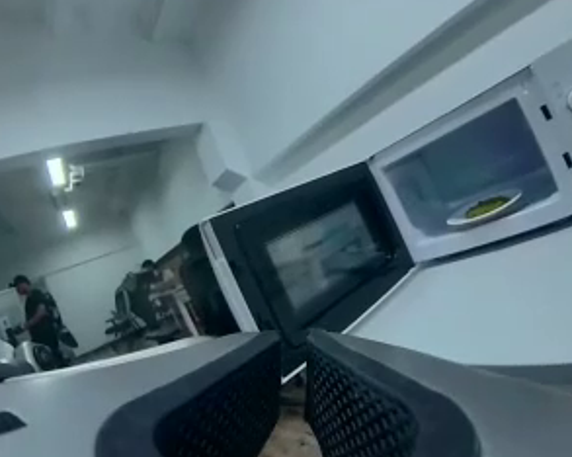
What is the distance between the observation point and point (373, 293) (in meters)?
0.499

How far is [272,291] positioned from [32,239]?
16.722ft

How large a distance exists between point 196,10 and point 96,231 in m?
3.594

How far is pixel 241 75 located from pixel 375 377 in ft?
8.459

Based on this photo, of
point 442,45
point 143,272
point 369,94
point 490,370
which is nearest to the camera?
point 490,370

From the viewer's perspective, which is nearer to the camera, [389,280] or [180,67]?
[389,280]

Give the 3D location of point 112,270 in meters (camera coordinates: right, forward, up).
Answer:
(-2.651, 4.203, -0.695)

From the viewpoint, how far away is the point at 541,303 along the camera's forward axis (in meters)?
0.264

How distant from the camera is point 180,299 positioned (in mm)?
3615

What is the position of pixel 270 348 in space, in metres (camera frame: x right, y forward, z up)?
(-0.005, 0.102, -0.042)

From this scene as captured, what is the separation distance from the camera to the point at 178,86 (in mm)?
2478

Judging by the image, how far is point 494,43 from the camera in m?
1.051

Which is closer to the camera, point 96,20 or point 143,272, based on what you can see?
point 96,20

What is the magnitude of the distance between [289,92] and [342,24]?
623 millimetres

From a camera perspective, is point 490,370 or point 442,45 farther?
point 442,45

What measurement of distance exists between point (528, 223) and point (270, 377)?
50.8 cm

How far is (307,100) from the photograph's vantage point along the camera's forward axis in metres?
1.869

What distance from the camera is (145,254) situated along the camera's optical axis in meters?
4.239

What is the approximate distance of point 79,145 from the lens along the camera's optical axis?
1945 mm

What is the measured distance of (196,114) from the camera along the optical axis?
2.515 meters

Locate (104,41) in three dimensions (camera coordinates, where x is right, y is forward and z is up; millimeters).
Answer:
(-1685, 2126, 1651)

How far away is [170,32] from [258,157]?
1620 millimetres

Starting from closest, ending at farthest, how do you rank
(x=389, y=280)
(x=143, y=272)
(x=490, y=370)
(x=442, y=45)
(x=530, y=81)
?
(x=490, y=370) → (x=530, y=81) → (x=389, y=280) → (x=442, y=45) → (x=143, y=272)
